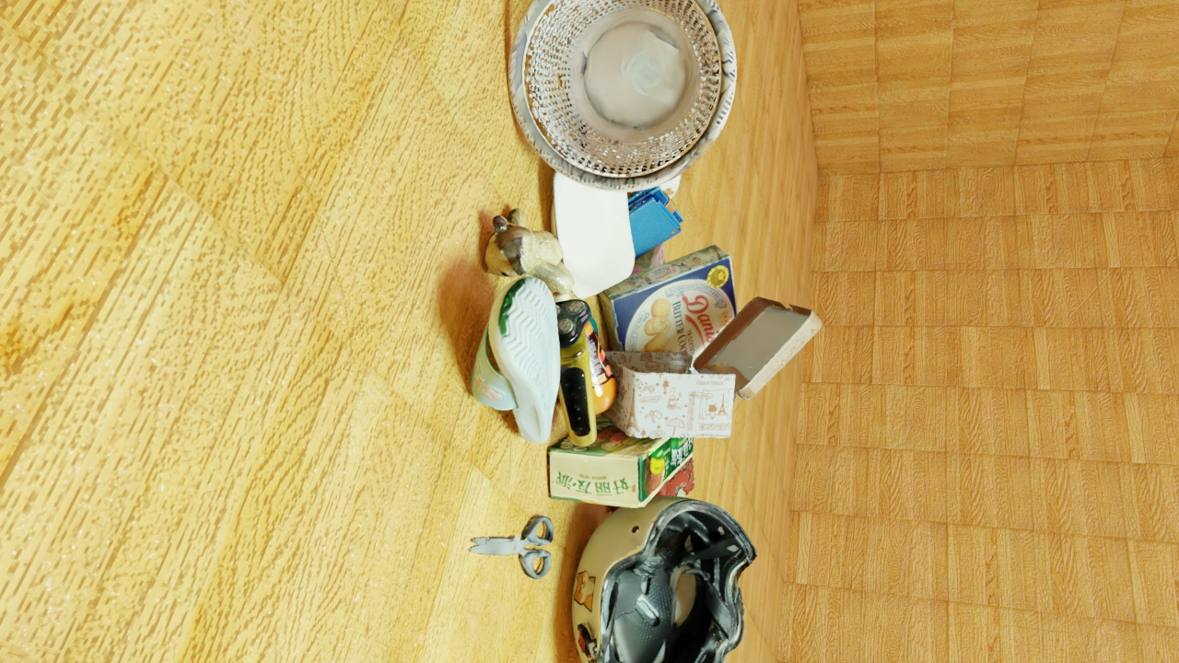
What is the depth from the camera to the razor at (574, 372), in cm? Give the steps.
Opposite edges: (572, 299), (580, 446)
Physical size across the line of sight ≈ 16.0 cm
Size in the image = √((580 − 572)² + (446 − 299)²) = 147 px
Focal length ≈ 850 px
Depth = focal length × physical size ÷ size in the image = 850 × 16.0 ÷ 147 = 92.5 cm
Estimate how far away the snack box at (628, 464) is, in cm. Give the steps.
Opposite edges: (546, 454), (693, 475)
Physical size across the line of sight ≈ 18.3 cm
Size in the image = √((693 − 546)² + (475 − 454)²) = 148 px
Depth = focal length × physical size ÷ size in the image = 850 × 18.3 ÷ 148 = 105.1 cm
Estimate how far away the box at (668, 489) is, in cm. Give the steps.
Opposite edges: (608, 512), (693, 463)
Physical size across the line of sight ≈ 14.1 cm
Size in the image = √((693 − 608)² + (512 − 463)²) = 98 px
Depth = focal length × physical size ÷ size in the image = 850 × 14.1 ÷ 98 = 122.3 cm
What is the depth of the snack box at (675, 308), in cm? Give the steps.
Opposite edges: (599, 301), (735, 301)
Physical size across the line of sight ≈ 18.7 cm
Size in the image = 735 − 599 = 136 px
Depth = focal length × physical size ÷ size in the image = 850 × 18.7 ÷ 136 = 116.9 cm
